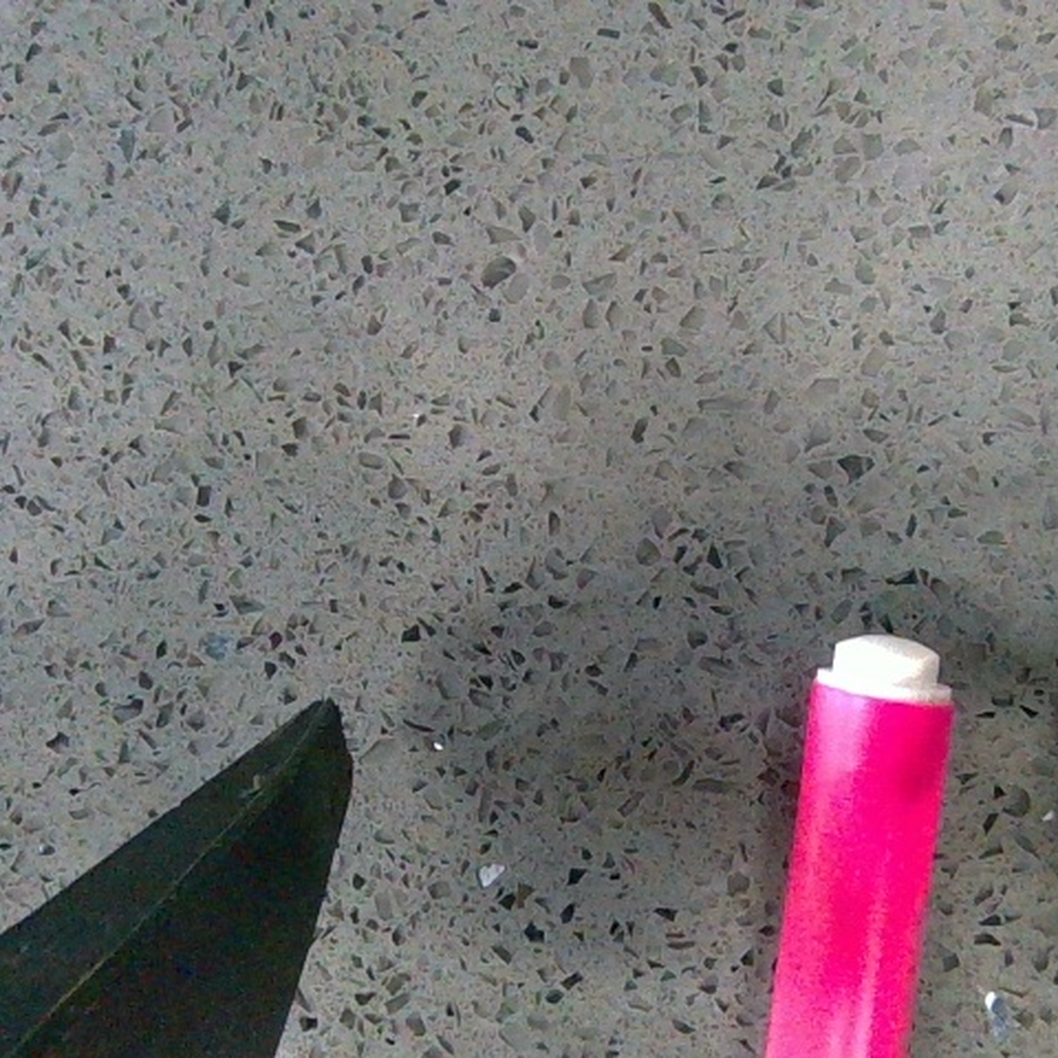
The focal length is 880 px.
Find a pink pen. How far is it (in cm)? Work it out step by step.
Position in the image: (880, 706)
Edges: (794, 842), (930, 858)
Size in the image = sqrt((930 - 794)^2 + (858 - 842)^2) = 137 px
True size ≈ 1.4 cm
Depth = focal length * true size / size in the image = 880 * 1.4 / 137 = 9.0 cm
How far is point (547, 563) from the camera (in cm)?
10.9
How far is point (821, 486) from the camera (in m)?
0.10
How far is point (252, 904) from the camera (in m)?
0.08
